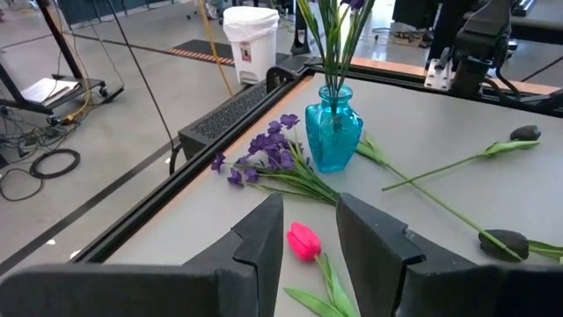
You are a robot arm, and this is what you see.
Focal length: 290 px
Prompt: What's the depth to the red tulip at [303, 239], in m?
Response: 0.321 metres

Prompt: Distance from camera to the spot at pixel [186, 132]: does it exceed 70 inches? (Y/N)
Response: N

